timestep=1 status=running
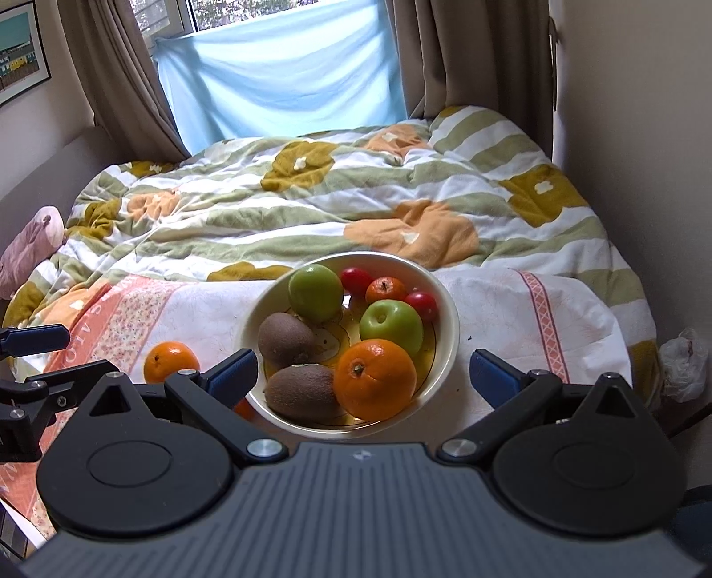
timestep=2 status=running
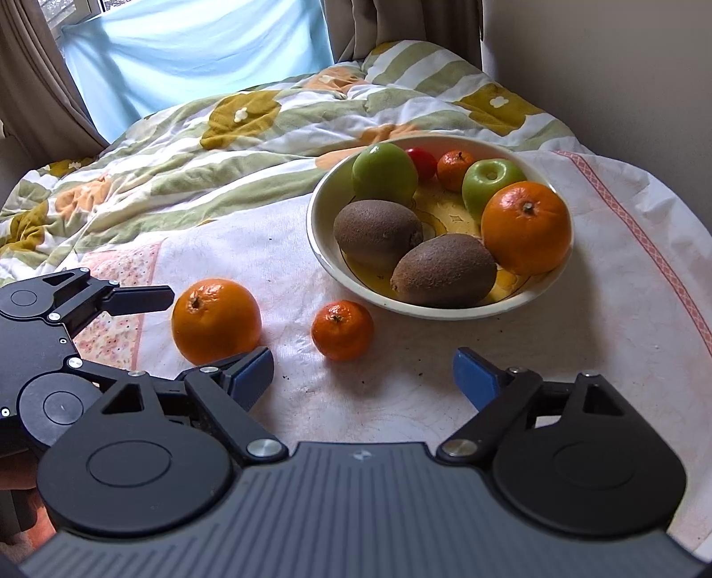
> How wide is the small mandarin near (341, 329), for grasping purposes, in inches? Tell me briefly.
The small mandarin near (341, 329) has a width of 1.5 inches.
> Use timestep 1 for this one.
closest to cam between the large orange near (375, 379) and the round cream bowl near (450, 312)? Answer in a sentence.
Measured from the camera, the closer of the large orange near (375, 379) and the round cream bowl near (450, 312) is the large orange.
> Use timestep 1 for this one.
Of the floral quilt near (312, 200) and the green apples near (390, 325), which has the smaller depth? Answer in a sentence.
Comparing the floral quilt near (312, 200) with the green apples near (390, 325), the nearer to the camera is the green apples.
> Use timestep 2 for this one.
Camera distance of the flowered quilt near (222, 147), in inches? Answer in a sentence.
The camera's distance to the flowered quilt near (222, 147) comes out to 30.6 inches.
